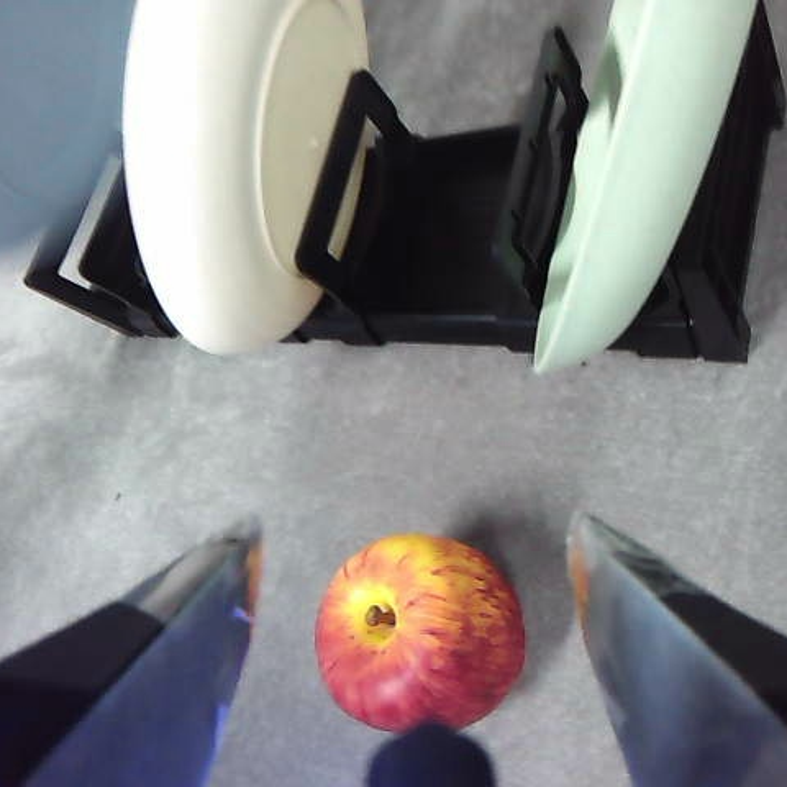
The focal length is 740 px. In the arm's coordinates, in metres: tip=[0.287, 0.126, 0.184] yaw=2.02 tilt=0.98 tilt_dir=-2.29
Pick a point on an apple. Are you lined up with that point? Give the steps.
Apple: pixel (415, 632)
Going straight down, the gripper lands at: (652, 667)
Gap right in the image ≈ -0.063 m
Gap up in the image ≈ 0.006 m
Image right, in the arm's axes = (cos(yaw), sin(yaw)) = (cos(2.02), sin(2.02)) = (-0.434, 0.901)
Image up, in the arm's axes = (-sin(yaw), cos(yaw)) = (-0.901, -0.434)
Move = gap right × image right + gap up × image up = -0.063 × (-0.434, 0.901) + 0.006 × (-0.901, -0.434) = (0.022, -0.059) m
New position = tip + move = (0.287, 0.126) + (0.022, -0.059) = (0.309, 0.067) m
Length of the move = √(0.022² + (-0.059)²) = 0.063 m
Lined up (within 0.02 m)? 0.063 ≥ 0.02, so no
